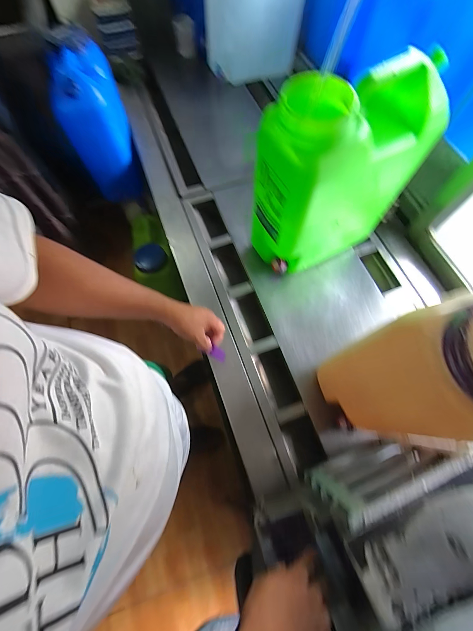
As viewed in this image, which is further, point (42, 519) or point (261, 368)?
point (261, 368)

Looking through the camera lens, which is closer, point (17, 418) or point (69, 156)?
point (17, 418)

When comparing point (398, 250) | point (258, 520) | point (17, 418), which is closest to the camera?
point (17, 418)

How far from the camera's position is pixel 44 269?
0.327 meters

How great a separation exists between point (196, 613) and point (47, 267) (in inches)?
49.08

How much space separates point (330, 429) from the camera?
589 millimetres

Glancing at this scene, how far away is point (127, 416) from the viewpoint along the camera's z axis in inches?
10.48

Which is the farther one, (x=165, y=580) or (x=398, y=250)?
(x=165, y=580)

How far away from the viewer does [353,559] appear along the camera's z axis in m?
0.322

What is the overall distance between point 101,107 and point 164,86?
54.5cm

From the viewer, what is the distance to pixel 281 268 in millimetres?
701

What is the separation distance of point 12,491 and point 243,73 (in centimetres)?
141.6

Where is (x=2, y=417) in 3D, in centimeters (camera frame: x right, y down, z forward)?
(-15.1, 6.5, 16.9)

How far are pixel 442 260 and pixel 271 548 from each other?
83.7 cm

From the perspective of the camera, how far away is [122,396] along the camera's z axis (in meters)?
0.279

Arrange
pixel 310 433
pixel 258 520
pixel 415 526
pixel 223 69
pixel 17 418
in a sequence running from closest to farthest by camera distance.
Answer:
pixel 17 418 → pixel 415 526 → pixel 258 520 → pixel 310 433 → pixel 223 69

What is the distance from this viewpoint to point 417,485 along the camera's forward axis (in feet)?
1.169

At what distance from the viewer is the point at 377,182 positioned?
513mm

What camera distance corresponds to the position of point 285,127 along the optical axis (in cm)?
40.1

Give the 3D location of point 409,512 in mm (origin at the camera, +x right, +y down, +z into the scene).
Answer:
(223, 253, 340)

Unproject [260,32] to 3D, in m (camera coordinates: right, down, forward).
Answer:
(0.085, -1.006, 0.936)

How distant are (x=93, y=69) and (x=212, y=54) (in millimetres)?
450

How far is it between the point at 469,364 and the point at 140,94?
135.7 centimetres
